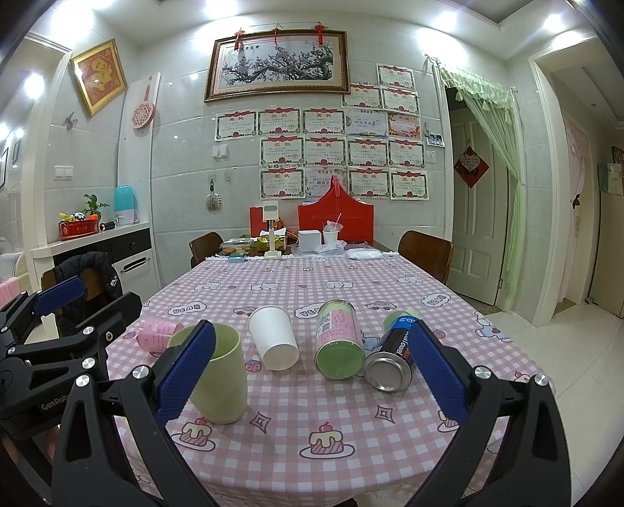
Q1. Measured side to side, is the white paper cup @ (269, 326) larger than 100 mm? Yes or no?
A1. no

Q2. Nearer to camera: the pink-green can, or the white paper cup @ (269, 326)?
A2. the pink-green can

